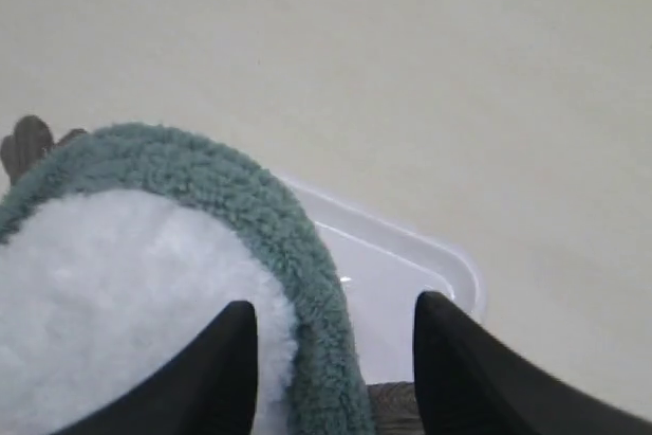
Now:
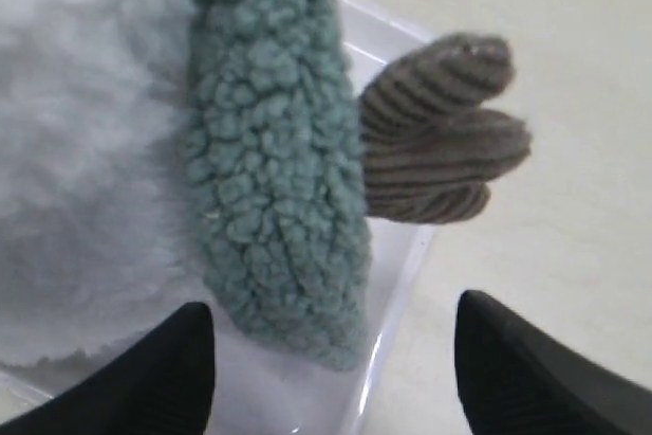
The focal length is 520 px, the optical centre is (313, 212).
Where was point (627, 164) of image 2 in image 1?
[620, 323]
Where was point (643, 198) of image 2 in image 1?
[634, 352]
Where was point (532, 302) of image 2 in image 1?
out of view
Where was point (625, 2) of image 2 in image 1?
[617, 184]
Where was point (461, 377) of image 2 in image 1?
on the gripper
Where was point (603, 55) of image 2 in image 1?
[598, 231]
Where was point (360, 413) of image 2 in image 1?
out of view
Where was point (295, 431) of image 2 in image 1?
out of view
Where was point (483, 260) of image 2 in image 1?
hidden
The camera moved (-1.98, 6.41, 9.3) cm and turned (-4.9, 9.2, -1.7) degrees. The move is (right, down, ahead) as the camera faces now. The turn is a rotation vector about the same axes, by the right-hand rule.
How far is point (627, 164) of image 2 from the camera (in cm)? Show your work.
In image 1: (620, 323)
Lens distortion: small
Without the rotation = (620, 323) rotated by (4.9, -9.2, 1.7) degrees = (511, 278)
Parallax in x = 511 - 627 = -116 px
Pixels from centre = 511 - 313 = 198 px
Depth = (focal length * move right - pixels from centre * move ahead) / parallax = (520 * (-1.98) - 198 * 9.3) / (-116) = (-1029.6 - 1841.4) / (-116) = -2871 / (-116) = 24.8 cm
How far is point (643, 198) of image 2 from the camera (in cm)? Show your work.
In image 1: (634, 352)
Lens distortion: small
Without the rotation = (634, 352) rotated by (4.9, -9.2, 1.7) degrees = (520, 304)
Parallax in x = 520 - 643 = -123 px
Pixels from centre = 520 - 313 = 207 px
Depth = (focal length * move right - pixels from centre * move ahead) / parallax = (520 * (-1.98) - 207 * 9.3) / (-123) = (-1029.6 - 1925.1) / (-123) = -2954.7 / (-123) = 24.0 cm
